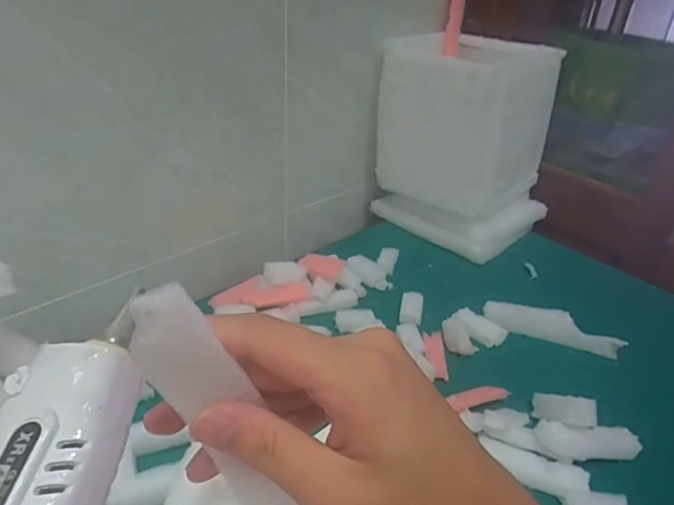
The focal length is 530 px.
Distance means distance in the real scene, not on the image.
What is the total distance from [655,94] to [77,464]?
1020mm

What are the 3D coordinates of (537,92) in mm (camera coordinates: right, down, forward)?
(321, -256, 826)

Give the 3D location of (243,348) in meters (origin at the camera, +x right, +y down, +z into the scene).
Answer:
(-0.032, 0.033, 0.185)

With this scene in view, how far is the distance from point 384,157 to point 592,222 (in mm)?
382

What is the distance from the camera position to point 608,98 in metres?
0.90

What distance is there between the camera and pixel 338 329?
0.68 metres

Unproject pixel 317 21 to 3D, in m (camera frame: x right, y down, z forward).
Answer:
(-0.026, -0.325, 0.745)

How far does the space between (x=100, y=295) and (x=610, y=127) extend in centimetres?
86.3

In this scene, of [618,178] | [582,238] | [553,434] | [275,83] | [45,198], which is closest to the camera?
[553,434]

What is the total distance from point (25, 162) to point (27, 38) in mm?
117

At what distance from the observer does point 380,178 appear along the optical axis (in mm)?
900

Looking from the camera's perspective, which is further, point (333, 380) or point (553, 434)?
point (553, 434)

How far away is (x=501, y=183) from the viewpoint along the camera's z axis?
81.4 cm

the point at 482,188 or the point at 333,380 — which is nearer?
the point at 333,380

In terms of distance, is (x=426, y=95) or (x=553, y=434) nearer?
(x=553, y=434)

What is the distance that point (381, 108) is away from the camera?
846 mm

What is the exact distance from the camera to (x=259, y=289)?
2.302 feet

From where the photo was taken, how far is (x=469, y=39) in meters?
0.93

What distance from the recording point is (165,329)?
0.17 metres

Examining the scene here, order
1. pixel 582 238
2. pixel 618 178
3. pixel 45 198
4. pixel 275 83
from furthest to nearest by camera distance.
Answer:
pixel 618 178 > pixel 582 238 > pixel 275 83 > pixel 45 198

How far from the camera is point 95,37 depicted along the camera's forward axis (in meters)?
0.54

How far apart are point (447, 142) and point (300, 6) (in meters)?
0.28

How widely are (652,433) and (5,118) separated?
0.77m
